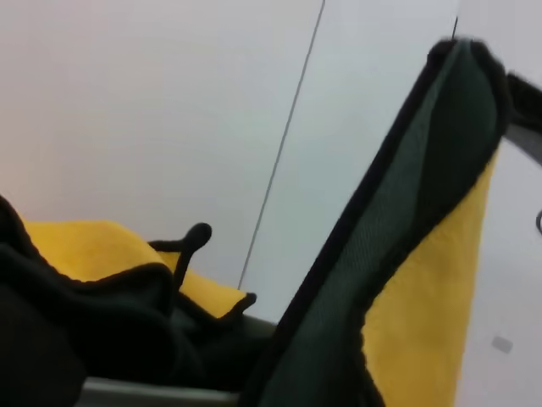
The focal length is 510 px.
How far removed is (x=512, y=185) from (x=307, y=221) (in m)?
0.419

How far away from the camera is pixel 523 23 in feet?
3.377

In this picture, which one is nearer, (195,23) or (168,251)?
(168,251)

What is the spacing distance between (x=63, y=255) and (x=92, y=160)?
15.1 cm

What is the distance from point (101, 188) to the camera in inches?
19.20

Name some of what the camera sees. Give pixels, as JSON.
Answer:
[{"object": "towel", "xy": [423, 281]}]

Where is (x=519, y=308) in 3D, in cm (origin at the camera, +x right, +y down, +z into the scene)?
(41.0, 16.5, 84.0)

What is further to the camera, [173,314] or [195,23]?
[195,23]

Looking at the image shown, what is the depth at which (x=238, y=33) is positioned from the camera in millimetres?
605

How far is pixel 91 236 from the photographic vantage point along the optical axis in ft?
1.200

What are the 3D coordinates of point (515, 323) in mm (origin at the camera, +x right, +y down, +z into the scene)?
(400, 189, 835)

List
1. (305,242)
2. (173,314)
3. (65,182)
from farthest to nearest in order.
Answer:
(305,242) → (65,182) → (173,314)

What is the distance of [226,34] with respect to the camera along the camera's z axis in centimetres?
59.1

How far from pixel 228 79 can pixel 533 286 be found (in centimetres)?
60.1

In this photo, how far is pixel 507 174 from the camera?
2.982 feet

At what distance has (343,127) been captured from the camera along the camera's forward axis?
0.771 metres

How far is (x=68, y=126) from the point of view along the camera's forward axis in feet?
1.525

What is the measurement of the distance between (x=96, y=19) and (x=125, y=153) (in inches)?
4.85
